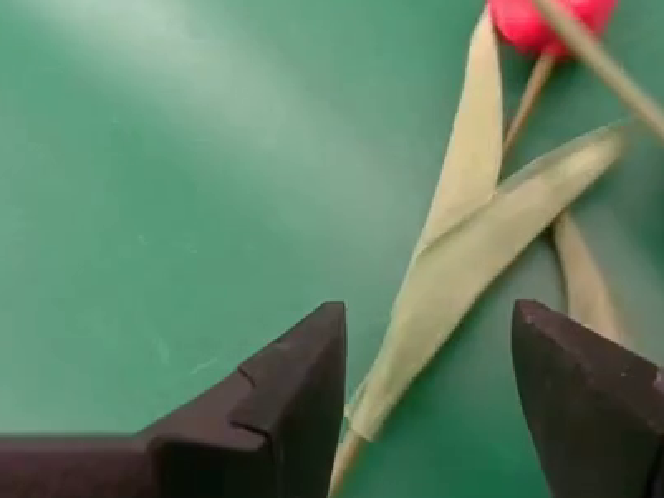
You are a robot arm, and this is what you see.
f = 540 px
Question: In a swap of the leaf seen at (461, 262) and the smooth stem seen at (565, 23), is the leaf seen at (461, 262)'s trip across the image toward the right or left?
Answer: right

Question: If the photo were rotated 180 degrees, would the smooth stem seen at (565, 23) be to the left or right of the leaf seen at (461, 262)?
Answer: left

